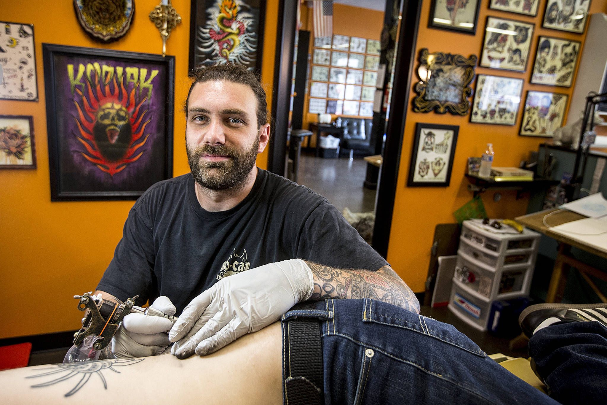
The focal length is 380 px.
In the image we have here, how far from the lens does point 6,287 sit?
216 cm

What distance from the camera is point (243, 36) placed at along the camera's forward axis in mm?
2219

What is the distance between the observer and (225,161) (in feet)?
4.21

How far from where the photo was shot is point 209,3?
2104mm

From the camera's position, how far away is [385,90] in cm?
314

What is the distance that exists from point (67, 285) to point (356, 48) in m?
7.59

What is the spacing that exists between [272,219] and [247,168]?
0.20 metres

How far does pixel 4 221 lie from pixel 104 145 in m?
0.67

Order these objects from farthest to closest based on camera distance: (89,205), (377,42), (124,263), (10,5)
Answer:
(377,42) → (89,205) → (10,5) → (124,263)

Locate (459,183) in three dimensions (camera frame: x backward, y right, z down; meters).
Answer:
(-3.02, 1.25, -0.15)

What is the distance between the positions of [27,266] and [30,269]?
27mm

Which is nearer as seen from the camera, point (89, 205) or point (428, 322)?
point (428, 322)

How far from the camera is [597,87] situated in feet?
9.55

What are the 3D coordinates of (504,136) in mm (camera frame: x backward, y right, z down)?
(-3039, 1623, -535)

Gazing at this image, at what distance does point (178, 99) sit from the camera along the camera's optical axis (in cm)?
218

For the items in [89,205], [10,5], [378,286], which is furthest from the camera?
[89,205]

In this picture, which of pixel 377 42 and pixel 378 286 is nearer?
pixel 378 286

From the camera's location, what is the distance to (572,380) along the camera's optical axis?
2.22ft

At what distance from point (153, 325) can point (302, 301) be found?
0.36 metres

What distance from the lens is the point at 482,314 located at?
2.84m

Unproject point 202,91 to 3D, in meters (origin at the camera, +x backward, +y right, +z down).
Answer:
(-1.30, -0.35, -0.39)

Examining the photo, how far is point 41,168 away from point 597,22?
399cm

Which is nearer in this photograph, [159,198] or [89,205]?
[159,198]
